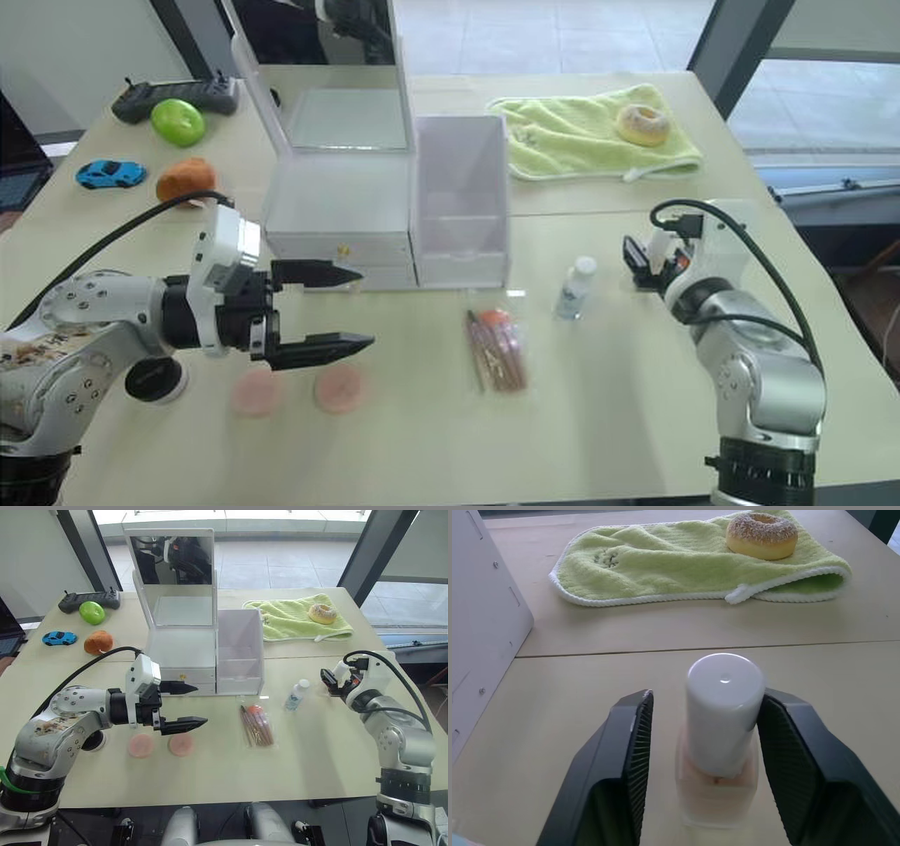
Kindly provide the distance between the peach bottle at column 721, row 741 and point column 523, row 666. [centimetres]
21.2 centimeters.
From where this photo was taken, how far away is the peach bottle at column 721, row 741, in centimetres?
8.6 centimeters.
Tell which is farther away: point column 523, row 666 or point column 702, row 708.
Point column 523, row 666.
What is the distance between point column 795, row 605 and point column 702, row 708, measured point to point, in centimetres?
23.4 centimeters.
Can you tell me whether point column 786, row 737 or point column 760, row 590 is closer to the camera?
Point column 786, row 737.
